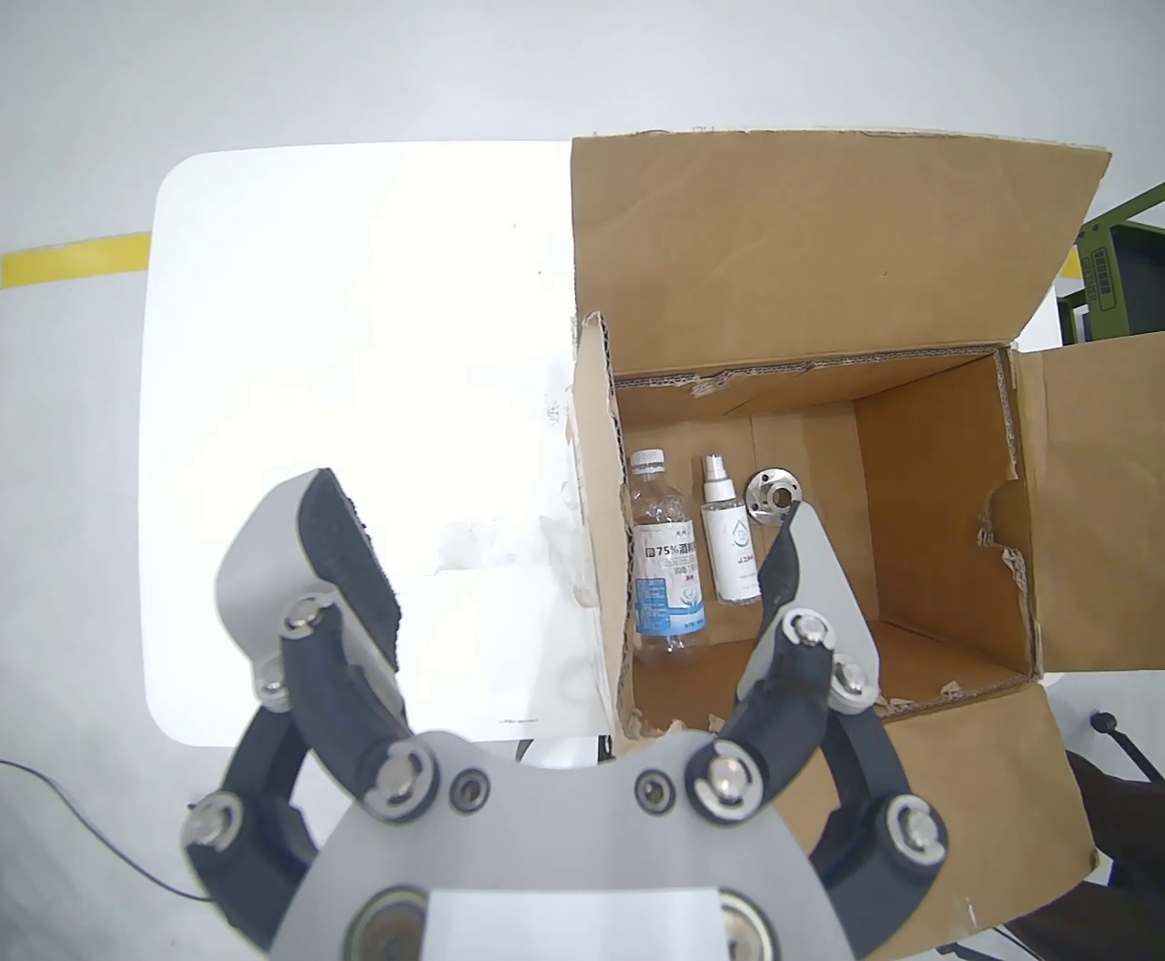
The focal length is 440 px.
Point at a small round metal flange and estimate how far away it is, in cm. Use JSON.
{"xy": [770, 489], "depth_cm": 41.1}
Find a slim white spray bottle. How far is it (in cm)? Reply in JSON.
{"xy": [732, 547], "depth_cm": 39.6}
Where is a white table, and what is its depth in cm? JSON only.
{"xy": [362, 318], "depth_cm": 41.5}
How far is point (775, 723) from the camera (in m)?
0.066
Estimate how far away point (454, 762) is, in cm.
6.1
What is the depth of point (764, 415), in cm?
43.2
